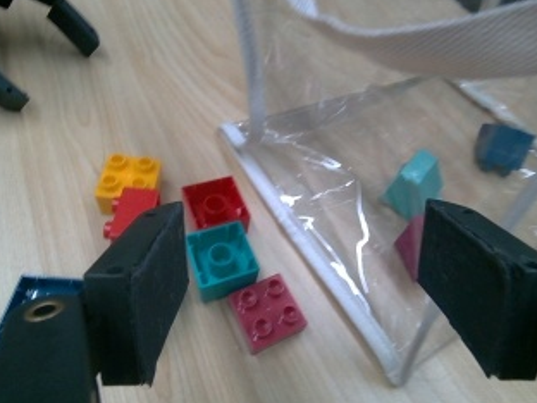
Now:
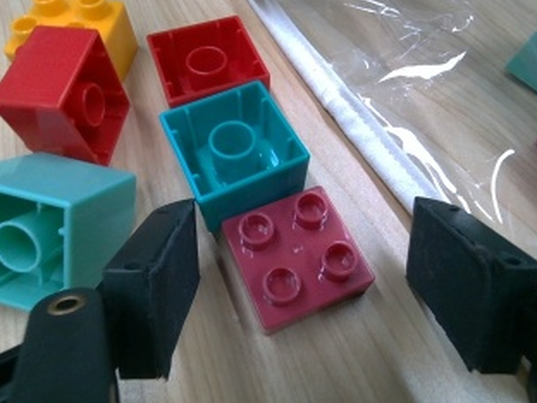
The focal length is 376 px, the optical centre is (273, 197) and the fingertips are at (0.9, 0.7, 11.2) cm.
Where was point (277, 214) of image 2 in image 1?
[258, 290]
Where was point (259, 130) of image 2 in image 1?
[235, 249]
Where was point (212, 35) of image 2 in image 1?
[218, 187]
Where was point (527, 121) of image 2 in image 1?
[390, 230]
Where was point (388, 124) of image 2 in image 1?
[315, 232]
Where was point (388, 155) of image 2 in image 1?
[314, 254]
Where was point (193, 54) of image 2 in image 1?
[207, 199]
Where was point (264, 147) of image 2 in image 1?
[237, 260]
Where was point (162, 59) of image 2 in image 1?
[191, 203]
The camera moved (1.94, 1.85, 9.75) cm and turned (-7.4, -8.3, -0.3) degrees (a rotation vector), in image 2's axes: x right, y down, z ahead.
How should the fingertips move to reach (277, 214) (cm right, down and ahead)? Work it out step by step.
In image 1: (258, 290)
Lens distortion: small
Corrected for the turn = (258, 290) rotated by (7.4, 8.3, 0.3) degrees = (312, 240)
Shift in x = 312 - 277 = 35 px
Pixels from centre = 312 - 273 = 39 px
Depth = (focal length * move right - pixels from centre * move ahead) / shift = (376 * 1.94 - 39 * 9.75) / 35 = (729.44 - 380.25) / 35 = 349.19 / 35 = 10.0 cm
Right of the camera = (x - centre x) * depth / focal length = (277 - 273) * 10.0 / 376 = 0.1 cm
Down from the camera = (y - centre y) * depth / focal length = (214 - 197) * 10.0 / 376 = 0.5 cm
From the fingertips = (right, down, depth) - fingertips = (0.1, 0.5, 10.0) - (0.9, 0.7, 11.2) = (-0.8, -0.2, -1.2) cm
Between the fingers? yes
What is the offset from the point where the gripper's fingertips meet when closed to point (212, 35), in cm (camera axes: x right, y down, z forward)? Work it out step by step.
In image 1: (218, 187)
Lens distortion: small
Corrected for the turn = (218, 187) rotated by (7.4, 8.3, 0.3) degrees = (273, 138)
Shift in y = 138 - 35 = 103 px
Pixels from centre = 138 - 197 = -59 px
Depth = (focal length * move down - pixels from centre * move ahead) / shift = (376 * 1.85 - (-59) * 9.75) / 103 = (695.6 - (-575.25)) / 103 = 1270.85 / 103 = 12.3 cm
Right of the camera = (x - centre x) * depth / focal length = (212 - 273) * 12.3 / 376 = -2.0 cm
Down from the camera = (y - centre y) * depth / focal length = (35 - 197) * 12.3 / 376 = -5.3 cm
From the fingertips = (right, down, depth) - fingertips = (-2.0, -5.3, 12.3) - (0.9, 0.7, 11.2) = (-2.9, -6.0, 1.1) cm
Between the fingers? no
